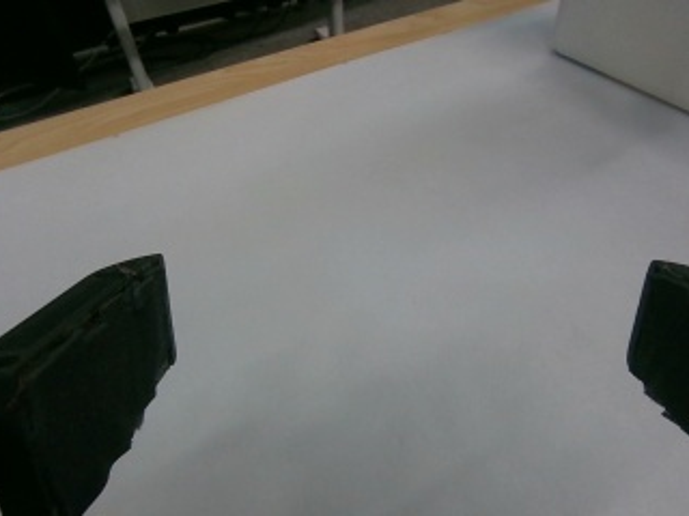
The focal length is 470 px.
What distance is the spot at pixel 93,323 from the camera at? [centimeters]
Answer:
around 6.9 cm
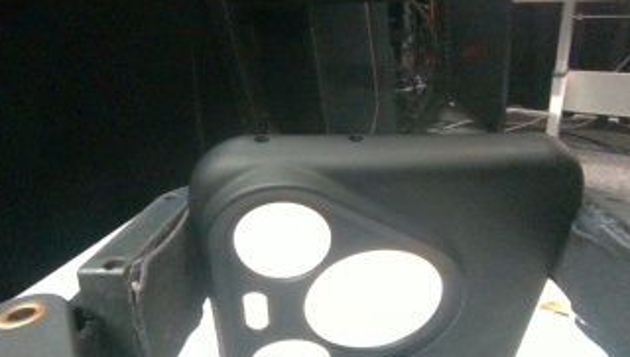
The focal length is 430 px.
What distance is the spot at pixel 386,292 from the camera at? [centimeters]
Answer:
around 8.6 cm
